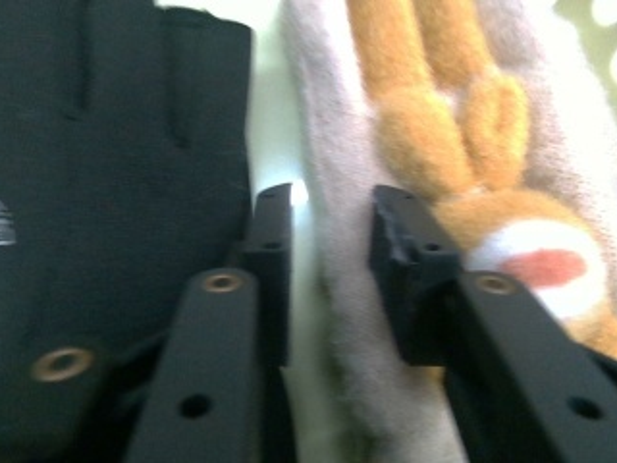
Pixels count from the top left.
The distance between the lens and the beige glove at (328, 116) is 12.0 centimeters.
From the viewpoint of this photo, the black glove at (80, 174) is 12.2 centimeters away.
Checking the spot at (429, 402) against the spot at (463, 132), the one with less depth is the spot at (429, 402).
